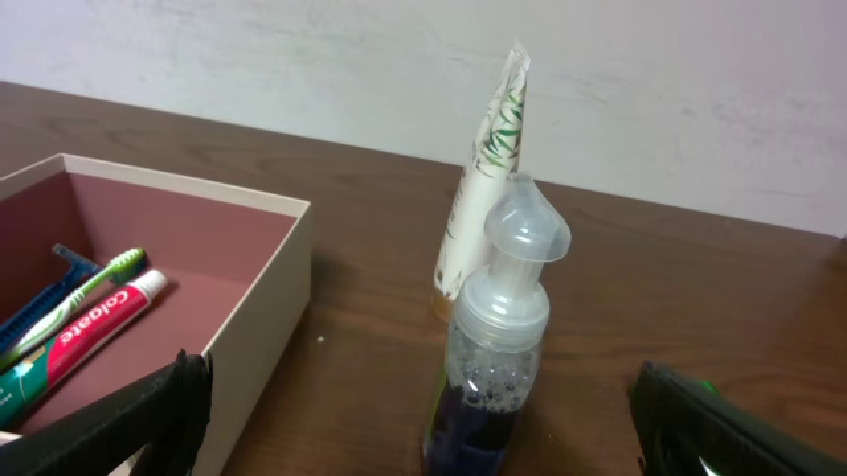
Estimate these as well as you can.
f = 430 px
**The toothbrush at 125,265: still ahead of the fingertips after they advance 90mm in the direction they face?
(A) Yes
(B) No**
A

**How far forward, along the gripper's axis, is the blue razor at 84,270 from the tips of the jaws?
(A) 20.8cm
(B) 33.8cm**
A

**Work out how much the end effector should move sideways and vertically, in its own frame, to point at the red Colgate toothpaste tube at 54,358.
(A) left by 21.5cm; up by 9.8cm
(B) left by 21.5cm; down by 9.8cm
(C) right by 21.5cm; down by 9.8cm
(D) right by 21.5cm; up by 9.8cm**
B

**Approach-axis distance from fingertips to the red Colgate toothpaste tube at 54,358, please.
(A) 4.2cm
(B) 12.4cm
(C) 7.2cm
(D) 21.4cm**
B

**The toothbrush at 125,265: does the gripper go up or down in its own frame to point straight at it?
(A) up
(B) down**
B

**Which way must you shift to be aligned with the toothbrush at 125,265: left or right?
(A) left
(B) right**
A

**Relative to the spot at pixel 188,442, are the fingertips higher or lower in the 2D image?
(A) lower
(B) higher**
B

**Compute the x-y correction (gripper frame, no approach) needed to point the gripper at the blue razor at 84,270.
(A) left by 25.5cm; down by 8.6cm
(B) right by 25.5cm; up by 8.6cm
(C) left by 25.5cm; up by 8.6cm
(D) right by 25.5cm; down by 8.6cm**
A

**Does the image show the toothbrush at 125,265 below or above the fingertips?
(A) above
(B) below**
A

